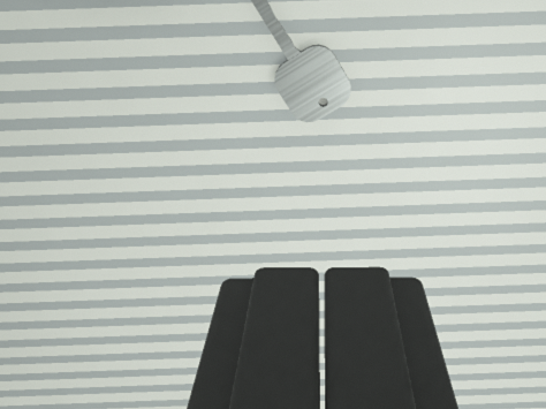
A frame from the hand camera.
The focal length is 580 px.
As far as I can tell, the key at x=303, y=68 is 9.4 in from the camera.
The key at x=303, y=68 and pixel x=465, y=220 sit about 4.2 in from each other.
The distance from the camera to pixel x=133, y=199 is 10.8 in.
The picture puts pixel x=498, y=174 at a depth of 10.2 in.
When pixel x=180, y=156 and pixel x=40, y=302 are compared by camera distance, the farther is pixel x=40, y=302.
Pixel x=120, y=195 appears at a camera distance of 10.8 in.
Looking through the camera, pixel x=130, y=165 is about 10.5 in away.
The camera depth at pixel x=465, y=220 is 10.6 in.
